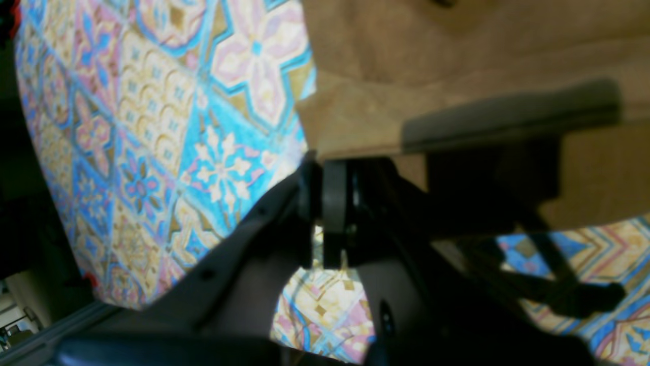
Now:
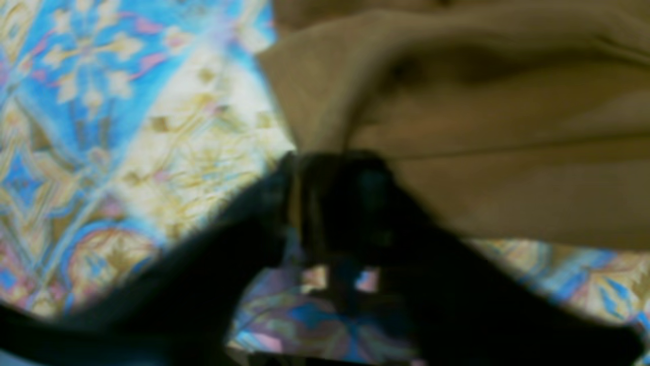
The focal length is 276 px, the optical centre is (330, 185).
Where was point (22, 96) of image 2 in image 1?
[188, 198]
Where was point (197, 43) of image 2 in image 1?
[281, 161]
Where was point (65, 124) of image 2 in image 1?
[218, 215]
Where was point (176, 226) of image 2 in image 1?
hidden
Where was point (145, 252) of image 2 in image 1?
hidden
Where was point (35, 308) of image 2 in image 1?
hidden
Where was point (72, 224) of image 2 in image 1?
hidden
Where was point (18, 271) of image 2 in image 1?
hidden
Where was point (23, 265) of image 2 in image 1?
hidden
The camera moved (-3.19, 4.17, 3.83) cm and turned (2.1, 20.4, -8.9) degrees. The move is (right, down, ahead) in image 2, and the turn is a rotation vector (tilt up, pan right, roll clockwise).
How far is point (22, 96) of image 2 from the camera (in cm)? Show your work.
Match in image 1: (188, 198)
Lens distortion: too large to triangulate
Depth ≈ 14.2 cm
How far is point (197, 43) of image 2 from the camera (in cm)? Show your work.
Match in image 1: (281, 161)
Lens distortion: small
Corrected for the turn = (281, 161) rotated by (-2.1, -20.4, 8.9) degrees = (173, 152)
Disparity in y = 152 - 43 = 109 px
Pixels from centre = 152 - 185 = -33 px
Depth = (focal length · move down - pixels from centre · move ahead) / disparity = (276 · 4.17 - (-33) · 3.83) / 109 = (1150.92 - (-126.39)) / 109 = 1277.31 / 109 = 11.7 cm
